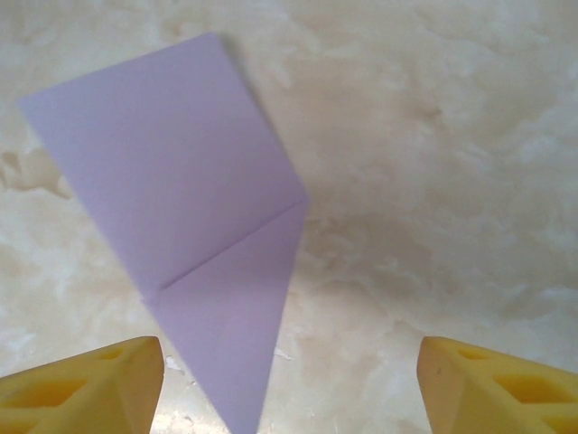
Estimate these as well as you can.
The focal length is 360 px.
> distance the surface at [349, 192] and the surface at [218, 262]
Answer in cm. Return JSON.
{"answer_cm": 7.9}
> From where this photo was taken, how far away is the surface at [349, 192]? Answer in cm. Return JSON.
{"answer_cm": 19.2}
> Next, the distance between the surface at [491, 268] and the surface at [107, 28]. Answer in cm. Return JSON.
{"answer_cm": 25.4}
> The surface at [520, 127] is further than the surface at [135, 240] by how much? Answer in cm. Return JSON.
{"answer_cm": 3.0}
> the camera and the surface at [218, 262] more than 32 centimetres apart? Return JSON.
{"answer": false}
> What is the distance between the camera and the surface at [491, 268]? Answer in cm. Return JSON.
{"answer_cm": 18.8}
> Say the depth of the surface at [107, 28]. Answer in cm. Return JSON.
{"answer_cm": 20.3}
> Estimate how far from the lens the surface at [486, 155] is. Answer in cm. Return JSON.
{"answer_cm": 19.5}
